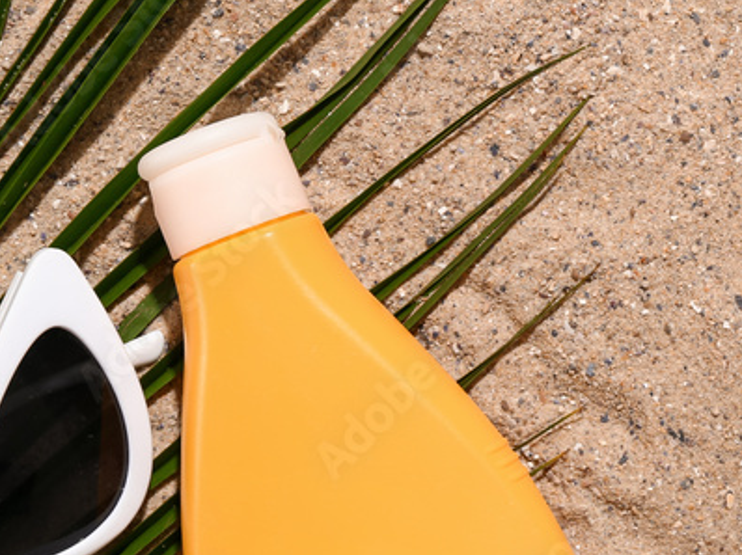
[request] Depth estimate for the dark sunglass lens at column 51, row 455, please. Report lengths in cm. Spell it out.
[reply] Thirty-five centimetres.
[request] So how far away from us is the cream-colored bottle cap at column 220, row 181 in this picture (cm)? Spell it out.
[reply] Thirty-four centimetres.
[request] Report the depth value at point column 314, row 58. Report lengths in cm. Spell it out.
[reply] Thirty-seven centimetres.
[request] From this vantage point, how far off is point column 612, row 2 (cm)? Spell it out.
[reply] Thirty-seven centimetres.
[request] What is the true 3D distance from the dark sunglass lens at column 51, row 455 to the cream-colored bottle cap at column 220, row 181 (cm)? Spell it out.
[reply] Seven centimetres.
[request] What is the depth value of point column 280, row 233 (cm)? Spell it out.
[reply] Thirty-five centimetres.
